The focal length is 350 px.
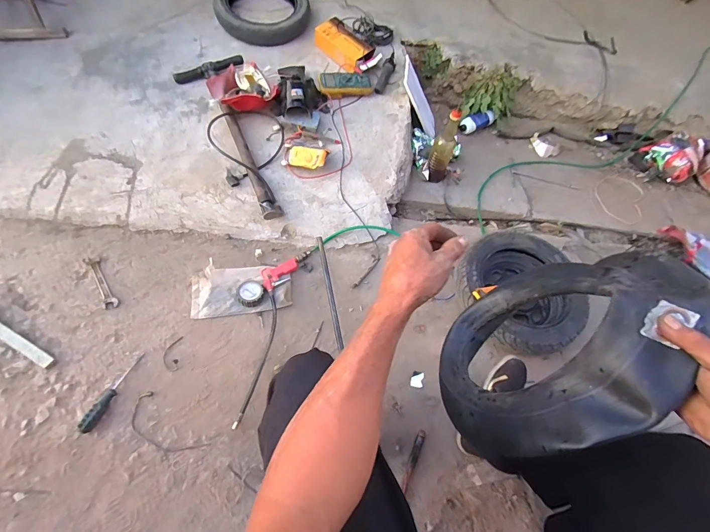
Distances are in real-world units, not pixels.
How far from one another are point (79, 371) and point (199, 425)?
0.319 meters

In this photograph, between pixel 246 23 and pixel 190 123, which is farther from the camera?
pixel 246 23

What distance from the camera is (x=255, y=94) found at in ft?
3.780

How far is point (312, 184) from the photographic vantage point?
115.0 cm

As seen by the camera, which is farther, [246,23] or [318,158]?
[246,23]

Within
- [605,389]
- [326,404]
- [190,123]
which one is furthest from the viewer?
[190,123]

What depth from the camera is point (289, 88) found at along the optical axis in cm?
120.6

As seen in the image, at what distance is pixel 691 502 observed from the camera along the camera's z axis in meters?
0.420

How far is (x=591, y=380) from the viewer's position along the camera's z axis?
1.289 feet

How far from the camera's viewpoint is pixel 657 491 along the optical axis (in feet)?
1.462

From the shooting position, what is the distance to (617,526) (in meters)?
0.475

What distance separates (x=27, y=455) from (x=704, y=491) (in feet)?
3.733

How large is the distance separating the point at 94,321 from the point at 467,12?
6.263 feet

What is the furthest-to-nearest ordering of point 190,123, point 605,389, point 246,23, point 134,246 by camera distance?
point 246,23 > point 190,123 > point 134,246 > point 605,389

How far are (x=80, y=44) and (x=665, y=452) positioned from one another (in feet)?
6.422

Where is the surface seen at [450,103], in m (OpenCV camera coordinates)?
(0.424, -0.721, 1.561)

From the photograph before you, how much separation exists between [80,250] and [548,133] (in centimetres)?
183.5

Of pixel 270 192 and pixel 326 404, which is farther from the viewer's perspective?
pixel 270 192

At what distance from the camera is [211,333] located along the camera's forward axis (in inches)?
35.82

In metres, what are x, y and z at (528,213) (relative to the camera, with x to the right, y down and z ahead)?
(0.656, -0.198, 1.328)

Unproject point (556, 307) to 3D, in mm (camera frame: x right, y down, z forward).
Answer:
(587, 121, 1028)

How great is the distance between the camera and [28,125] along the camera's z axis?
44.16 inches

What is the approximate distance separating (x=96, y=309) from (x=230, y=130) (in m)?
0.667
